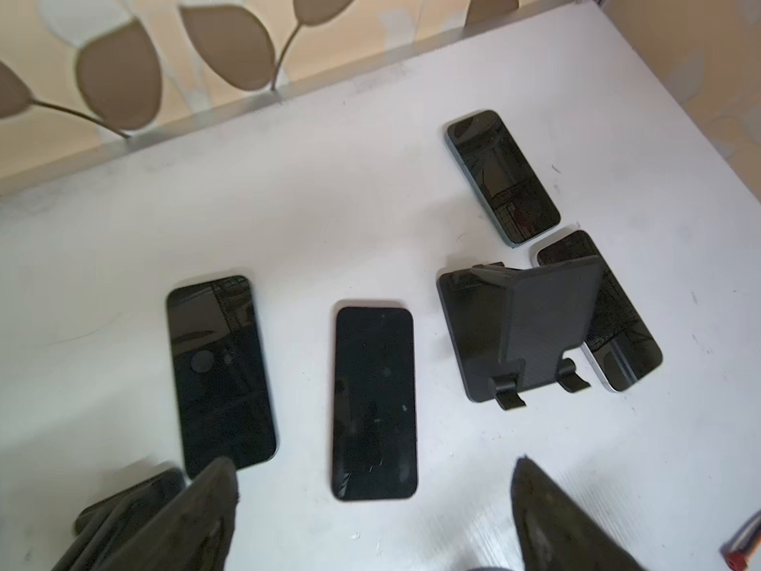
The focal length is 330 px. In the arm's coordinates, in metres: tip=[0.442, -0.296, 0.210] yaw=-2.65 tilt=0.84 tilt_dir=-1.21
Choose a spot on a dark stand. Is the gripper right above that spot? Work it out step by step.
Dark stand: pixel (517, 315)
Spot straight below the gripper: (342, 439)
Error right in the image ≈ 0.104 m
Error up in the image ≈ 0.074 m
Image right, in the arm's axes = (cos(yaw), sin(yaw)) = (cos(-2.65), sin(-2.65)) = (-0.882, -0.472)
Image up, in the arm's axes = (-sin(yaw), cos(yaw)) = (0.472, -0.882)
Move = error right · image right + error up · image up = 0.104 · (-0.882, -0.472) + 0.074 · (0.472, -0.882) = (-0.057, -0.114) m
New position = tip + move = (0.442, -0.296) + (-0.057, -0.114) = (0.385, -0.410) m
Length of the move = √((-0.057)² + (-0.114)²) = 0.127 m
Lined up (within 0.02 m)? 0.127 ≥ 0.02, so no
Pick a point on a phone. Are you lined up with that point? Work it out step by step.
Phone: pixel (374, 467)
Spot straight below the gripper: (342, 439)
Error right in the image ≈ 0.026 m
Error up in the image ≈ -0.020 m
Image right, in the arm's axes = (cos(yaw), sin(yaw)) = (cos(-2.65), sin(-2.65)) = (-0.882, -0.472)
Image up, in the arm's axes = (-sin(yaw), cos(yaw)) = (0.472, -0.882)
Move = error right · image right + error up · image up = 0.026 · (-0.882, -0.472) + (-0.020) · (0.472, -0.882) = (-0.032, 0.005) m
New position = tip + move = (0.442, -0.296) + (-0.032, 0.005) = (0.410, -0.291) m
Length of the move = √((-0.032)² + 0.005²) = 0.032 m
Lined up (within 0.02 m)? 0.032 ≥ 0.02, so no
